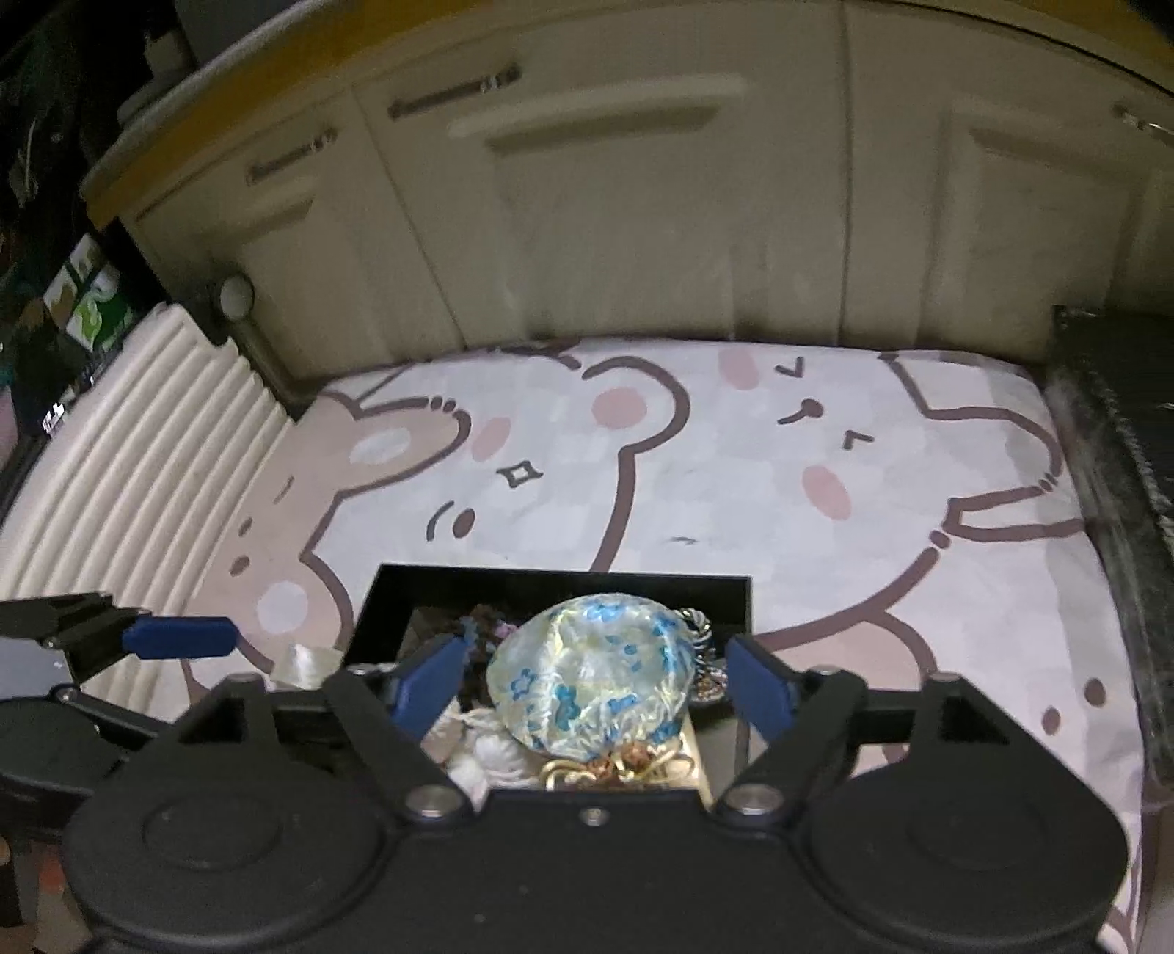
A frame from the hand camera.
The width across the blue-flowered satin pouch at column 596, row 674 works out to 0.085 meters.
